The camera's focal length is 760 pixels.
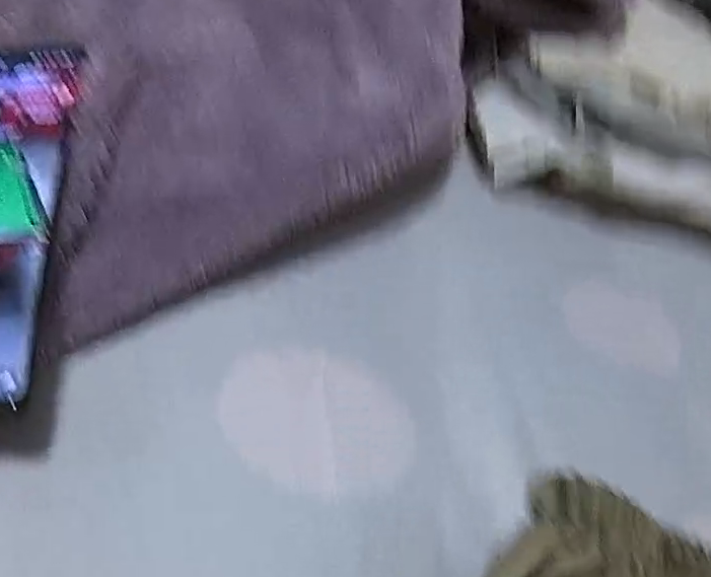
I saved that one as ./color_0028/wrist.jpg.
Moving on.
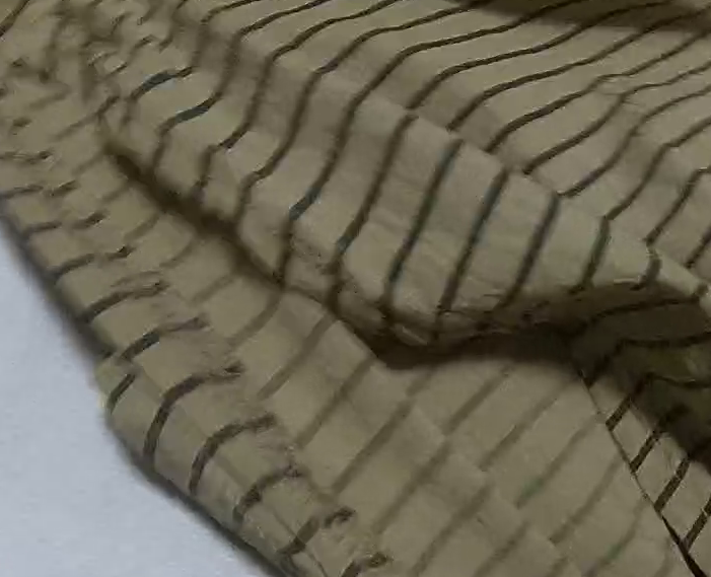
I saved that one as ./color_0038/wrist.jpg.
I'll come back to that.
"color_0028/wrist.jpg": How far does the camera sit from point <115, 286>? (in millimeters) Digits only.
277
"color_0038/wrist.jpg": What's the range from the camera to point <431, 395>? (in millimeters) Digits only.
161
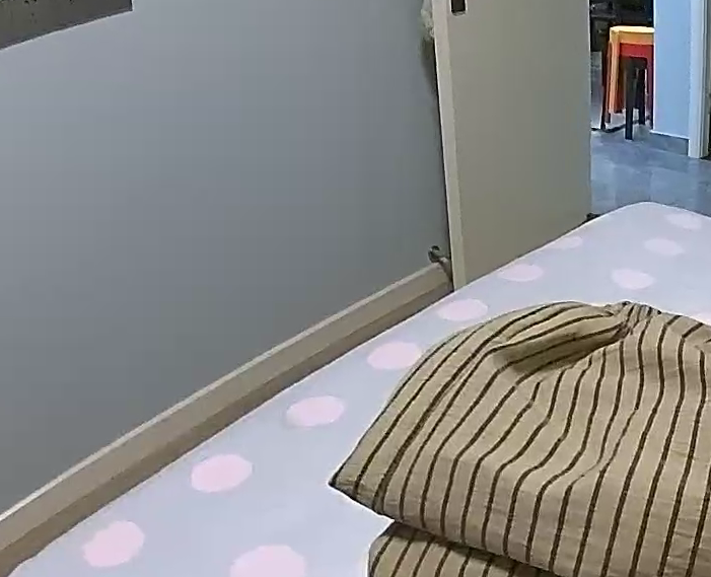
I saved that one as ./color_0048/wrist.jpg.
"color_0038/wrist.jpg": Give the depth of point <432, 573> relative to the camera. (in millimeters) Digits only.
137
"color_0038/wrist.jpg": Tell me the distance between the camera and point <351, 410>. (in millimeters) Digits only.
146
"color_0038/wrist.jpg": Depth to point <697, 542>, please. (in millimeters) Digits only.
156
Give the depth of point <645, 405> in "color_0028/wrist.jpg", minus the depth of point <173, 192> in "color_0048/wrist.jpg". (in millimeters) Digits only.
-1297
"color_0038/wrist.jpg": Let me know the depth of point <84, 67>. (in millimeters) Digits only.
172
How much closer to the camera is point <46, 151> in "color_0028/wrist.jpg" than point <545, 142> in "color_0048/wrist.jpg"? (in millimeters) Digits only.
2036
